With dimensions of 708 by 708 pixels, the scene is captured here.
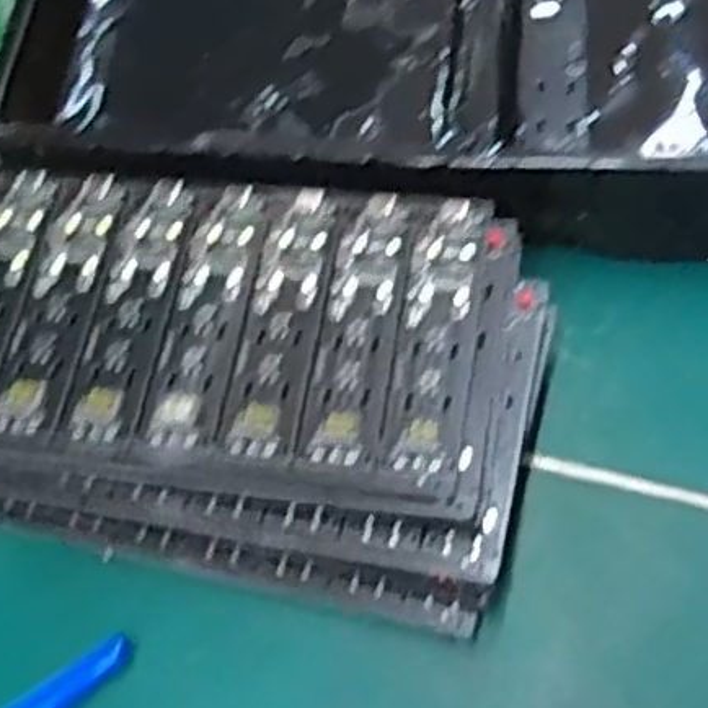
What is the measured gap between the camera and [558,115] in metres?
0.386

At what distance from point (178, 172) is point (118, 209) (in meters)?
0.024

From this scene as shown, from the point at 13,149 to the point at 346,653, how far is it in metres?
0.210

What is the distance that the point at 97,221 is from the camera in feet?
1.198

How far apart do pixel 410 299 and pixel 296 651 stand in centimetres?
12.1

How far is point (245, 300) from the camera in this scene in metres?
0.343

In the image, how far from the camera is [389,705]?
347 mm

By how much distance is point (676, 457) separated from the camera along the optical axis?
36.9 centimetres

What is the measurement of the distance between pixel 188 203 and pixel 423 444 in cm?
12.1

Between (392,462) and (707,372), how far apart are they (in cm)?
13.5

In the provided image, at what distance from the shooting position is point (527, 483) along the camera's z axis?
1.208 ft

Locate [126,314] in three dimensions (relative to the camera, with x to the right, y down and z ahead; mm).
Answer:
(-73, -14, 348)

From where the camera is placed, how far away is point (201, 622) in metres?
0.360

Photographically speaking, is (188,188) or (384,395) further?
(188,188)

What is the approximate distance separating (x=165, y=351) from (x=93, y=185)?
73 millimetres

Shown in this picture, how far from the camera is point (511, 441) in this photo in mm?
332

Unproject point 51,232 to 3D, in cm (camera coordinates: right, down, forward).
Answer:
(-10.2, -4.2, 36.6)

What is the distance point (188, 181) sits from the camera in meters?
0.364

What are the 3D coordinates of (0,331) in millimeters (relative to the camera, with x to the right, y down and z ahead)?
(-113, -8, 352)
